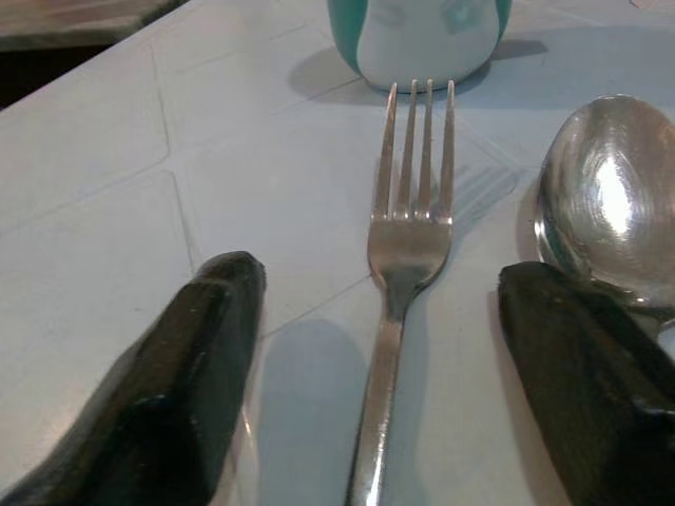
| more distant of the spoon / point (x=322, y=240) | point (x=322, y=240) |
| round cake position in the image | not in frame |
